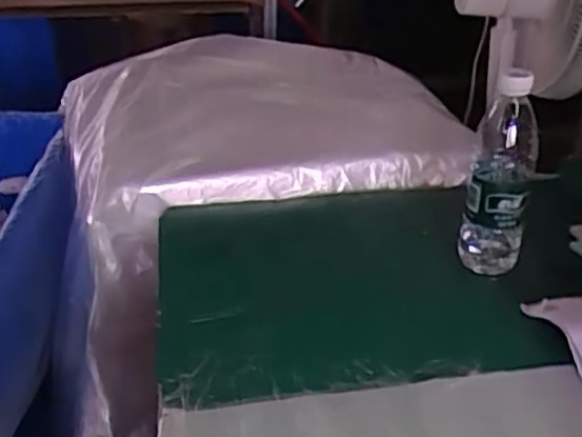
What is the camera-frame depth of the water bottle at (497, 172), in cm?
74.4
